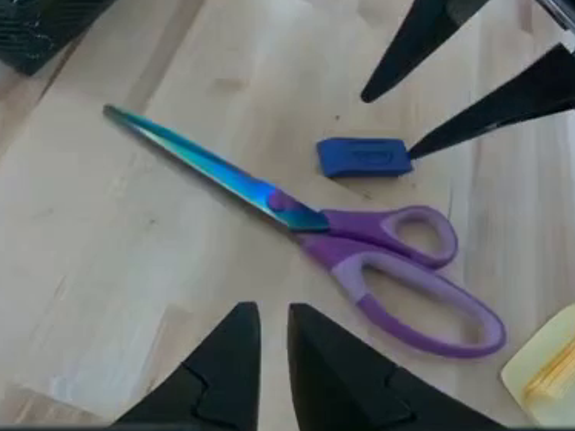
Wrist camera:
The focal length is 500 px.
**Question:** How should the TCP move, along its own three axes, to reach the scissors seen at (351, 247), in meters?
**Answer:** 0.04 m right, 0.03 m down and 0.12 m forward

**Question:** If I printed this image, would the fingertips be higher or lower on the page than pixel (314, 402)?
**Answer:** higher

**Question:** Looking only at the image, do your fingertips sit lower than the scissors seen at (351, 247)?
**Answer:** yes

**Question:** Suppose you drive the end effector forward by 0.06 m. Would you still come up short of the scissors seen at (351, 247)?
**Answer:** yes

